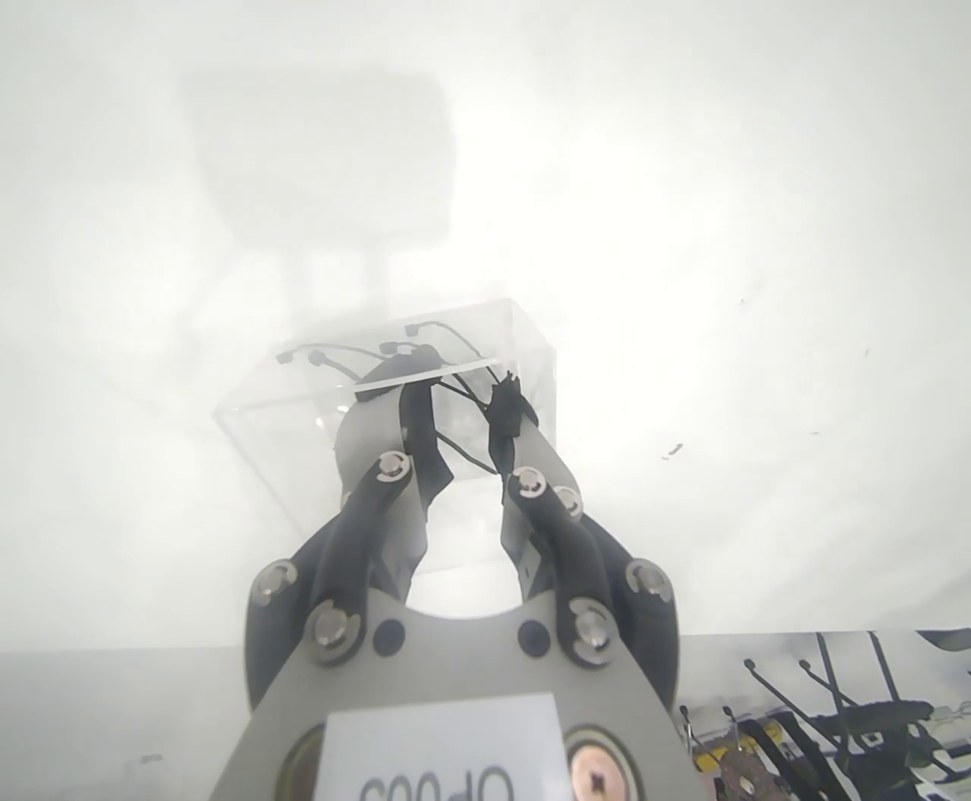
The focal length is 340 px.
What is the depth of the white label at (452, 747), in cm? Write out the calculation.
Physical span ≈ 3.2 cm
Endpoints: (323, 747), (563, 747)
Apparent span = 563 − 323 = 240 px
Distance from the camera = focal length × physical span ÷ apparent span = 340 × 3.2 ÷ 240 = 4.5 cm
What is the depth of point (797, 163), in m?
0.110
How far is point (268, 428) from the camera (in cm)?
14.6
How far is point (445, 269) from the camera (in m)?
0.117
